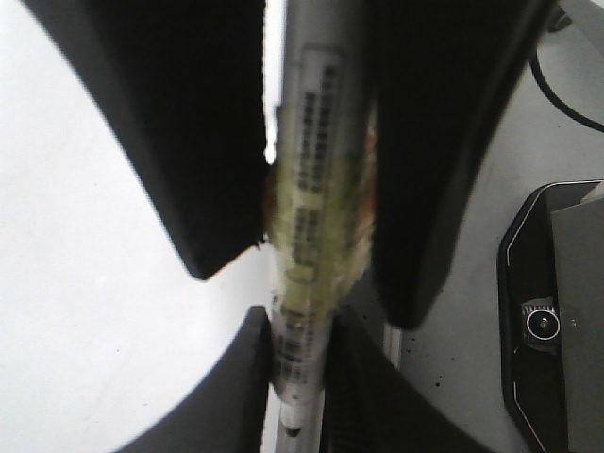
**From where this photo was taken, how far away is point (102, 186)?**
21.5 cm

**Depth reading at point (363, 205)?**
7.6 cm

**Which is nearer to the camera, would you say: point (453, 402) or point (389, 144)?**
Point (389, 144)

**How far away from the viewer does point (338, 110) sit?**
6.1 cm

